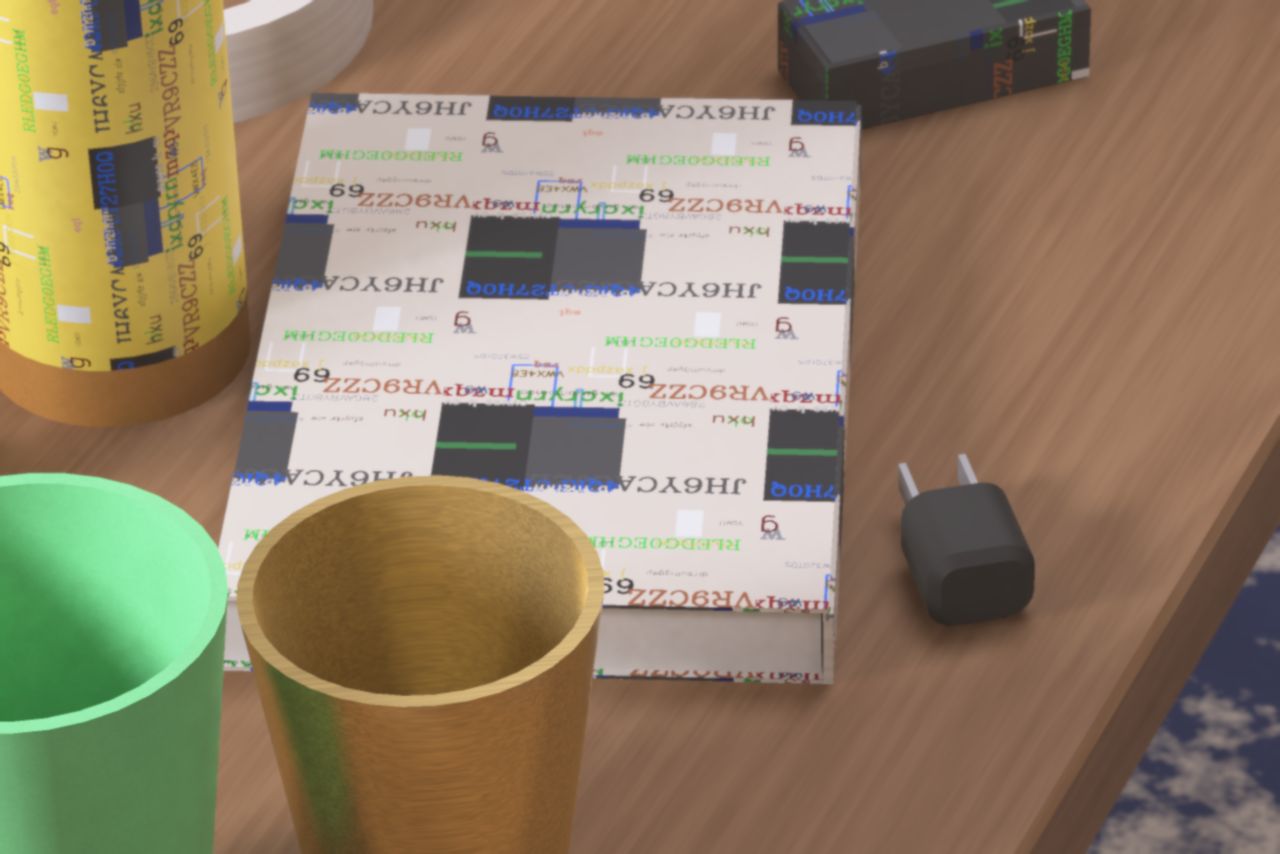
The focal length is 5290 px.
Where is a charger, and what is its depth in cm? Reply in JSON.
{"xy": [965, 549], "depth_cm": 105.8}
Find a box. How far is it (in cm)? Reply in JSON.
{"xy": [928, 51], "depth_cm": 120.5}
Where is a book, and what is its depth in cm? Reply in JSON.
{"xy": [581, 349], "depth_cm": 111.4}
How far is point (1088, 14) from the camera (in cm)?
121.6
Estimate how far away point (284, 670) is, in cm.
94.3
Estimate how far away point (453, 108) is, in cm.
118.8
